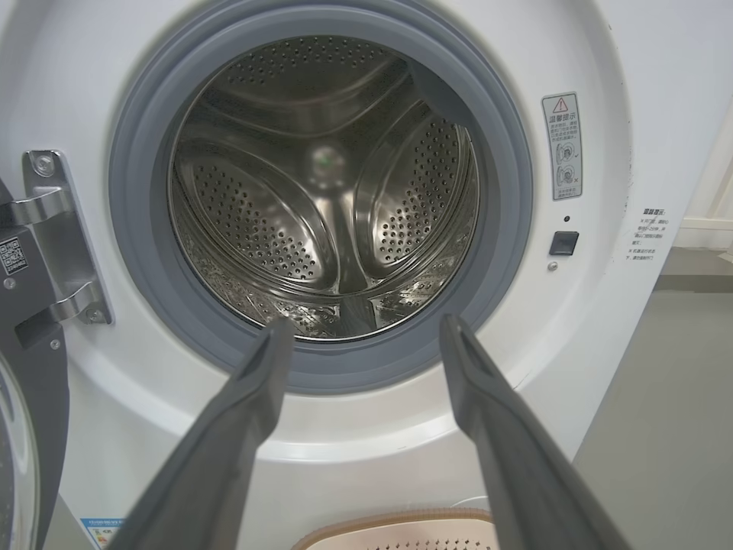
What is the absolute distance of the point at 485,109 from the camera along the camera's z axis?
0.28 meters

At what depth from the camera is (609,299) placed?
13.60 inches

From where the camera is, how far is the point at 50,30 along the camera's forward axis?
0.23m

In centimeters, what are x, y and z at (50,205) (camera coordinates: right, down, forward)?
(-22.3, -4.9, 25.8)

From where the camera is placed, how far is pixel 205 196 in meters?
0.65

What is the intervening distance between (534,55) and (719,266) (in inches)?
67.35

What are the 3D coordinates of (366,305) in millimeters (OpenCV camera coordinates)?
(0, 58, 686)

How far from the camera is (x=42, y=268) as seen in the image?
0.25 meters

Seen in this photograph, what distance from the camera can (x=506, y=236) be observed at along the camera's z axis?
326mm

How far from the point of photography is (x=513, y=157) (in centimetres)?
29.6

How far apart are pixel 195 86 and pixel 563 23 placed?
0.26 metres

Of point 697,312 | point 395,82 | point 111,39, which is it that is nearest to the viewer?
point 111,39

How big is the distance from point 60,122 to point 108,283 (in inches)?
4.93

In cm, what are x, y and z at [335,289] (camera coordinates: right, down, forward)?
(-6.1, 3.1, 74.4)

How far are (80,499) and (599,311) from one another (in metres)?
0.58

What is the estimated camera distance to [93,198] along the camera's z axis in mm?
279

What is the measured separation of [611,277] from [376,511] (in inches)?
14.80

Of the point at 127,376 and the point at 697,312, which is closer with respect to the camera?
the point at 127,376

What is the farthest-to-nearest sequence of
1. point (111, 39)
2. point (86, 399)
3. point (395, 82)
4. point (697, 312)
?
point (697, 312) → point (395, 82) → point (86, 399) → point (111, 39)

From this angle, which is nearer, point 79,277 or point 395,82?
point 79,277

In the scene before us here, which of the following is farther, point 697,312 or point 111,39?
point 697,312

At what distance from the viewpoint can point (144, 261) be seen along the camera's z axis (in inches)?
11.85

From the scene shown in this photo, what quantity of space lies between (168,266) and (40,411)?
0.14m
